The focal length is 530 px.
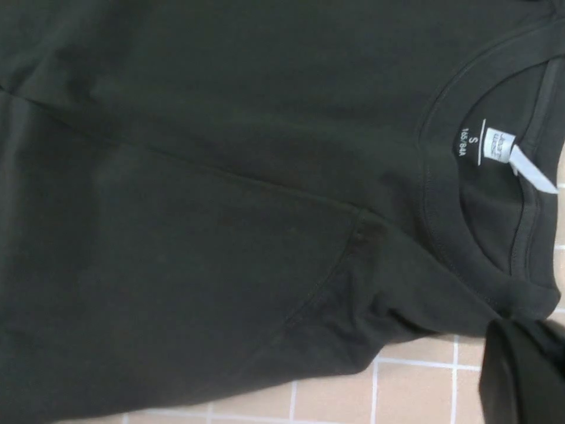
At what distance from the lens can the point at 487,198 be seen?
0.34m

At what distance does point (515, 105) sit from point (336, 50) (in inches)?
4.94

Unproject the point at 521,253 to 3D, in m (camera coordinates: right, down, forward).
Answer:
(0.155, 0.027, 0.335)

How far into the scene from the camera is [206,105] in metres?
0.35

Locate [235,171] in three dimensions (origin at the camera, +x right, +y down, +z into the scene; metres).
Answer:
(-0.030, -0.026, 0.346)

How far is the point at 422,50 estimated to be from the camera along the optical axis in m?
0.36

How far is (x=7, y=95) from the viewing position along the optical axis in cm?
35.4

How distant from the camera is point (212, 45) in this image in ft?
1.18

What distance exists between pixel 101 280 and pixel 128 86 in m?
0.12

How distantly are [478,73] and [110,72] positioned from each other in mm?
242

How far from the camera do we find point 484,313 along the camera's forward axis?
31.8 cm

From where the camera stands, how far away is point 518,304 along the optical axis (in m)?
0.33

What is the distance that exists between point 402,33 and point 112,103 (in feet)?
0.65

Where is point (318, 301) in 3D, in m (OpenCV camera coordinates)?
(0.022, 0.056, 0.330)

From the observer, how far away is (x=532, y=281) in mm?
333

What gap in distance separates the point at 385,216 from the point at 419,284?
0.05 m

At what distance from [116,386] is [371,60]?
0.851 ft

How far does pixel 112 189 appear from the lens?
1.130 ft
